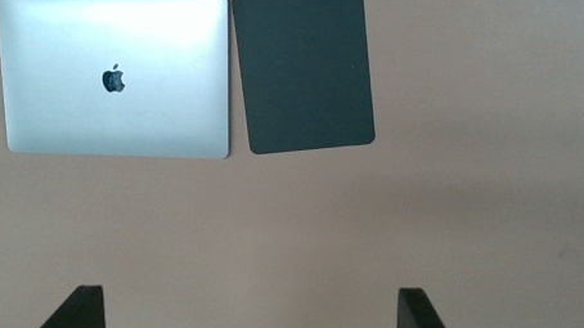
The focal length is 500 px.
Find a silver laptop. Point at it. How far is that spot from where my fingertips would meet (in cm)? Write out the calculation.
Where the fingertips would meet: at (250, 313), depth ≈ 16.4 cm
Silver laptop: at (111, 73), depth ≈ 64.5 cm
Ahead = object depth - fingertip depth = 64.5 - 16.4 = 48.1 cm
Right of the fingertips ≈ -21.1 cm
Down from the fingertips ≈ -12.9 cm
Straight-line distance = √(ahead² + right² + down²) = √(48.1² + (-21.1)² + (-12.9)²) = 54.1 cm
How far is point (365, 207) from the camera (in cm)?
66.2
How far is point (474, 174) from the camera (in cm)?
64.7
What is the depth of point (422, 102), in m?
0.636
